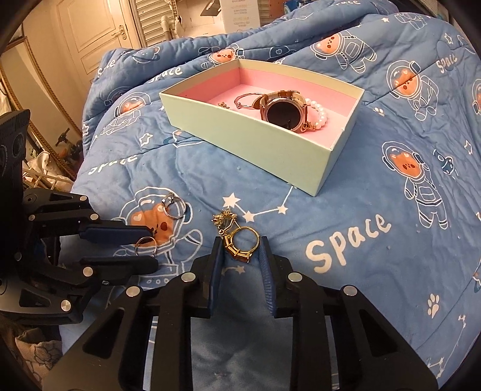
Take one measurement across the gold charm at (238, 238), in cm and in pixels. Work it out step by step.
Physical span ≈ 3.9 cm
Opposite edges: (214, 214), (253, 253)
Span in the image = √((253 − 214)² + (253 − 214)²) = 55 px
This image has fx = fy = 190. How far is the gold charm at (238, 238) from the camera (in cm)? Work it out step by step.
Distance = focal length × physical span ÷ span in the image = 190 × 3.9 ÷ 55 = 13.5 cm
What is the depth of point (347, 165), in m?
0.15
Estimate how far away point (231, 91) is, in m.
0.26
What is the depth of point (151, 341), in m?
0.08
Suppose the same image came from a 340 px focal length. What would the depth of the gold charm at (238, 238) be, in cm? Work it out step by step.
Distance = focal length × physical span ÷ span in the image = 340 × 3.9 ÷ 55 = 24.1 cm
